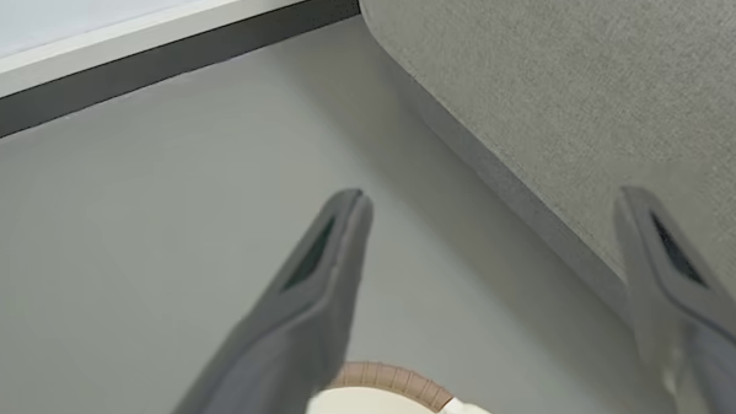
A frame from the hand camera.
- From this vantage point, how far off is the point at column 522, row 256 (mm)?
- 520 millimetres
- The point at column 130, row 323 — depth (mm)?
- 463 millimetres
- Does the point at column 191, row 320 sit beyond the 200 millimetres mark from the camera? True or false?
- true
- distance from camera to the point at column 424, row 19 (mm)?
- 429 millimetres
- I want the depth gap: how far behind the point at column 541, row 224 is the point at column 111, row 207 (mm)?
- 68 millimetres
